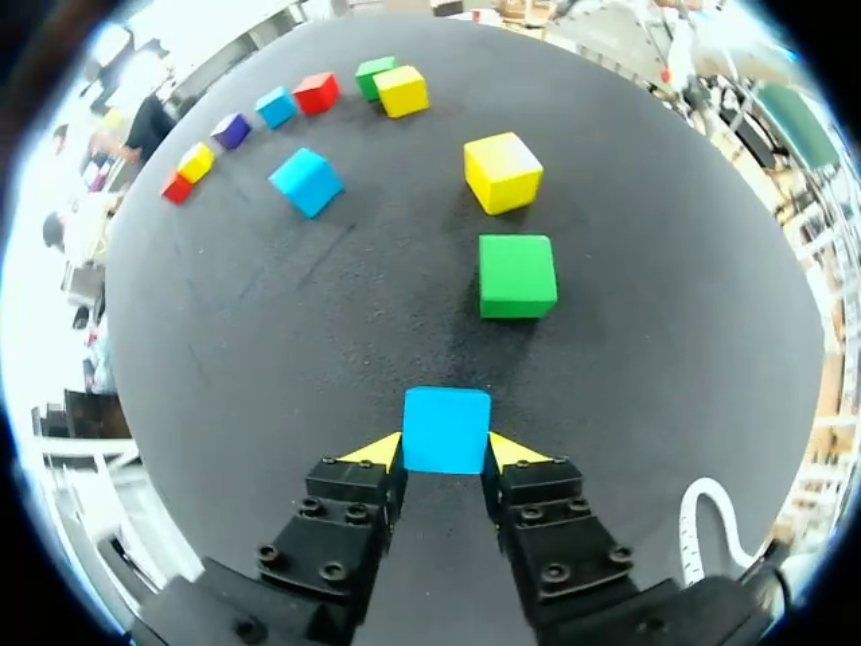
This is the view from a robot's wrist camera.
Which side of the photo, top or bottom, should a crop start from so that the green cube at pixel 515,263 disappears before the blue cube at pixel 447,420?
top
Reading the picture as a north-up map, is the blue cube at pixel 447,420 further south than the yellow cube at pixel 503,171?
yes
